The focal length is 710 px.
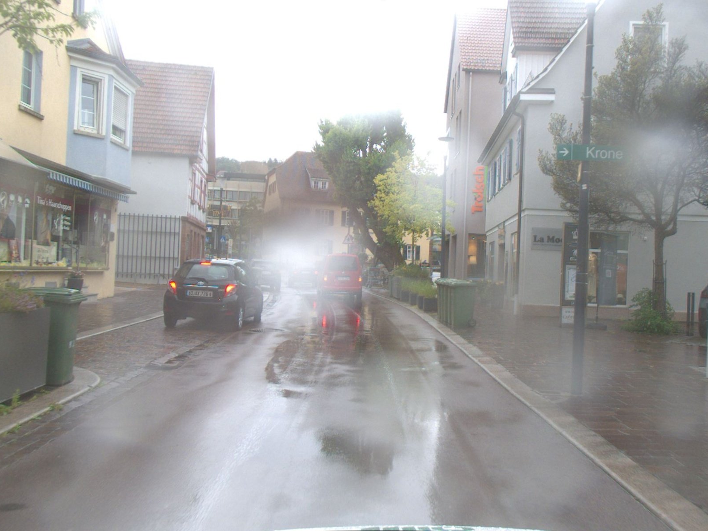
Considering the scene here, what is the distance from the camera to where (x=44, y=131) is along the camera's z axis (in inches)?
684

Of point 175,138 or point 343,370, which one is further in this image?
point 175,138

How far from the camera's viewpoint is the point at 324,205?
7661 cm

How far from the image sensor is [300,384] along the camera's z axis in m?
9.15

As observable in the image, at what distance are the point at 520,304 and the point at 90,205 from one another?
13.8 m

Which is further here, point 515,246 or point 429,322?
point 515,246

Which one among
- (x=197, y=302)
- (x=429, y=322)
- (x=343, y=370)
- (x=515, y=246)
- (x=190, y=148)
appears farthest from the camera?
(x=190, y=148)

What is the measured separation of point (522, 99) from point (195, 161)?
1814cm

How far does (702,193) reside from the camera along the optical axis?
1685cm

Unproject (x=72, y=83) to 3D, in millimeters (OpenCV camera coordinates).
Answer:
(-7346, -4524, 18909)

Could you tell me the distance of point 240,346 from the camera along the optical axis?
1277 cm

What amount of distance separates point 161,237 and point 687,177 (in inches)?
930

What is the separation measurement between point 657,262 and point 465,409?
12.4 metres

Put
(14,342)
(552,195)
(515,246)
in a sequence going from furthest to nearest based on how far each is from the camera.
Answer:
(515,246) > (552,195) > (14,342)

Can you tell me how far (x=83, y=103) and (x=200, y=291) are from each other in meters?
7.12

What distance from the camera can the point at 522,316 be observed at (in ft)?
67.8

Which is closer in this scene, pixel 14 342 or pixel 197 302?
pixel 14 342

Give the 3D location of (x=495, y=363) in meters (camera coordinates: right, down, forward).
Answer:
(2.14, 1.41, 10.73)

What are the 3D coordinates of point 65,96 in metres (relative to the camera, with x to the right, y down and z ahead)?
(-7.39, -4.14, 18.61)

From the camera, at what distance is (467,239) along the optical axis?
38055 millimetres

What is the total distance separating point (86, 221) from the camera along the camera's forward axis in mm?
22805

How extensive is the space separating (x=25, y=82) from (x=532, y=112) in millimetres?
13664

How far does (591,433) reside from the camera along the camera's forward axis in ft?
20.9
